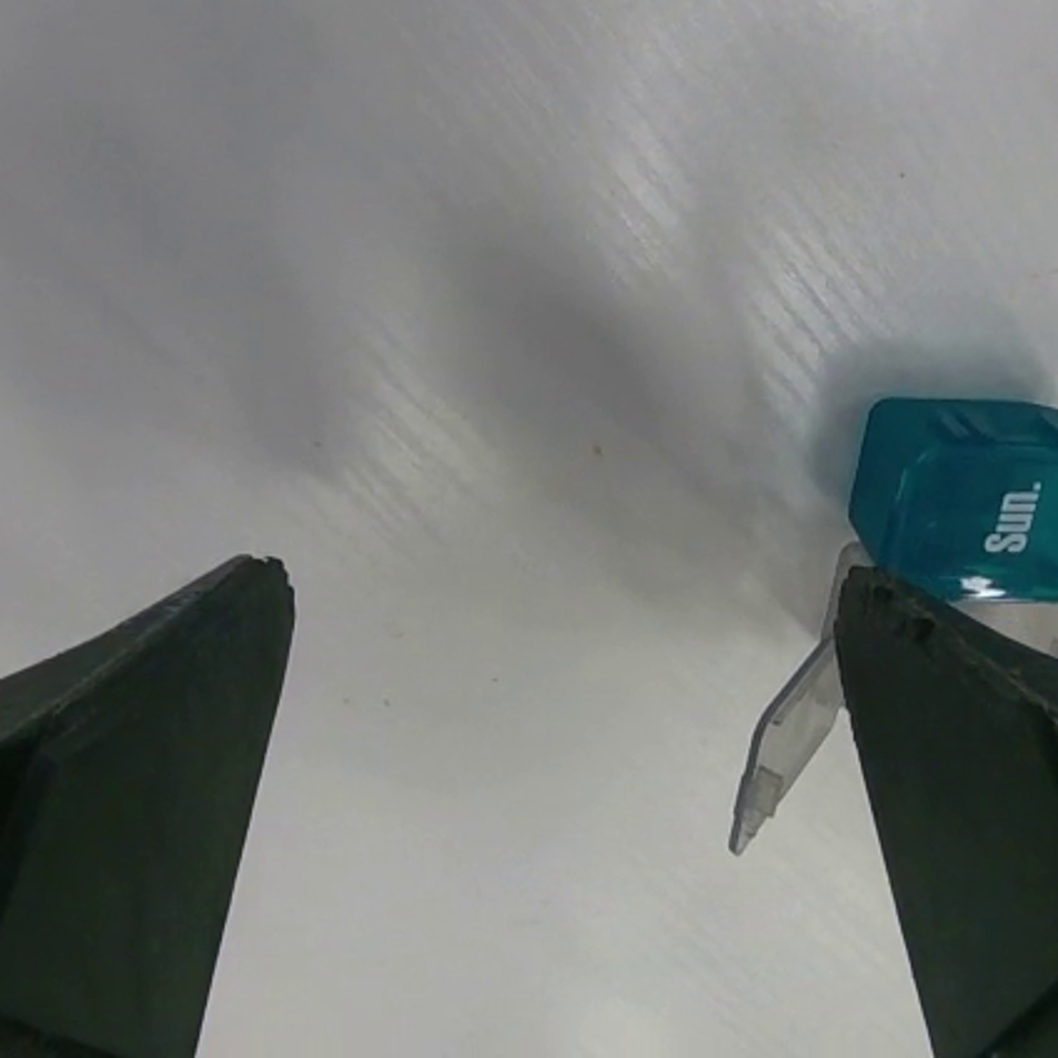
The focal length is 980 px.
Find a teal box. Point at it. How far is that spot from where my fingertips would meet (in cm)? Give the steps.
Where the fingertips would meet: pixel (561, 584), depth ≈ 14.9 cm
Teal box: pixel (984, 497), depth ≈ 15.4 cm
Ahead = object depth - fingertip depth = 15.4 - 14.9 = 0.5 cm
Right of the fingertips ≈ 6.7 cm
Down from the fingertips ≈ -1.3 cm
Straight-line distance = sqrt(ahead^2 + right^2 + down^2) = sqrt(0.5^2 + 6.7^2 + (-1.3)^2) = 6.8 cm
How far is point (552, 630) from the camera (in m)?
0.187
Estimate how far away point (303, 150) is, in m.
0.144
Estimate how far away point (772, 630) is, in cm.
19.1
